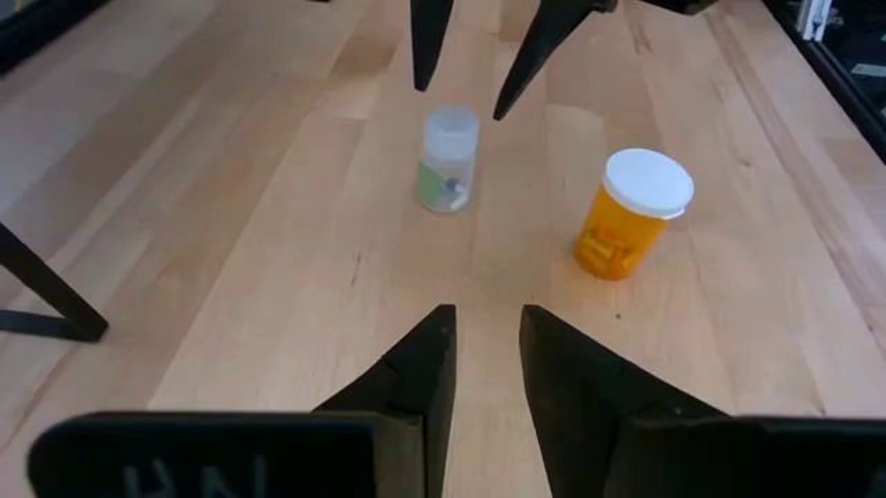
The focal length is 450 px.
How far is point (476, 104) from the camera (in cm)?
36.0
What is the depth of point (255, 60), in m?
0.374
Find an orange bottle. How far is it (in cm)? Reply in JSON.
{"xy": [644, 192], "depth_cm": 21.9}
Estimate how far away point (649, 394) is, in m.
0.064
